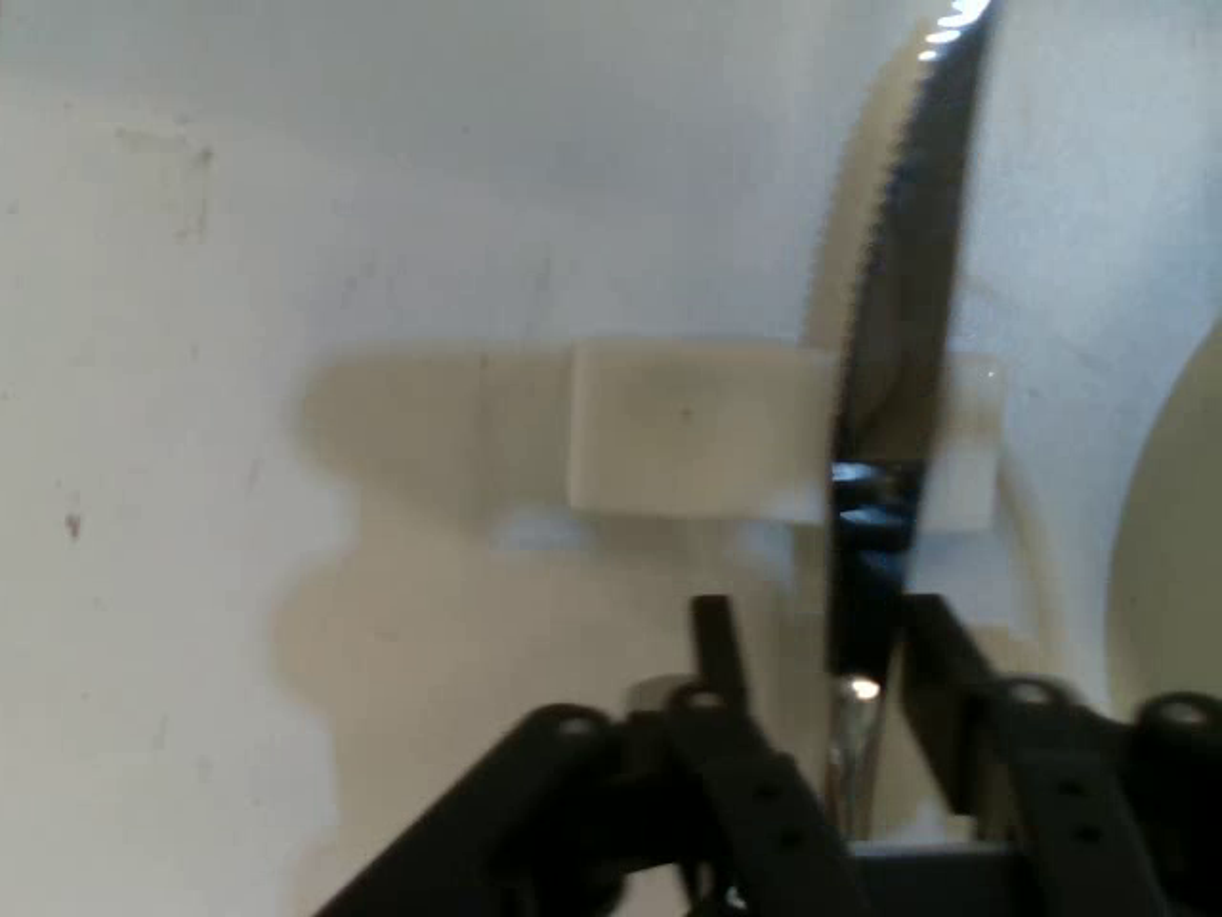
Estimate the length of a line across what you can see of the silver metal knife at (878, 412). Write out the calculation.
Actual size ≈ 1.7 cm
Endpoints: (838, 406), (936, 421)
Size in pixels = √((936 − 838)² + (421 − 406)²) = 99 px
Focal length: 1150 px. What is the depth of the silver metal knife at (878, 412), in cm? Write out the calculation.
Depth = focal length × actual size / size in pixels = 1150 × 1.7 / 99 = 19.7 cm
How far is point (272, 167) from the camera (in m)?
0.22
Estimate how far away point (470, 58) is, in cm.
21.6
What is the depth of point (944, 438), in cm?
20.1
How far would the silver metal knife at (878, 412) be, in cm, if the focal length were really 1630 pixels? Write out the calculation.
Depth = focal length × actual size / size in pixels = 1630 × 1.7 / 99 = 28.0 cm
